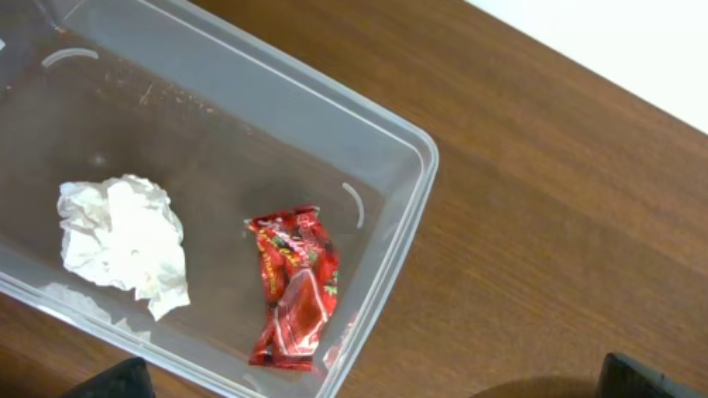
The distance between the lens and the spot at (196,316) is 330 mm.
In camera coordinates, the spot at (102,267) has a depth of 310 mm.
The spot at (110,48) is at a depth of 374 mm.
The spot at (404,187) is at a depth of 309 mm.
The camera's distance to the spot at (705,0) comes out to 348 mm.
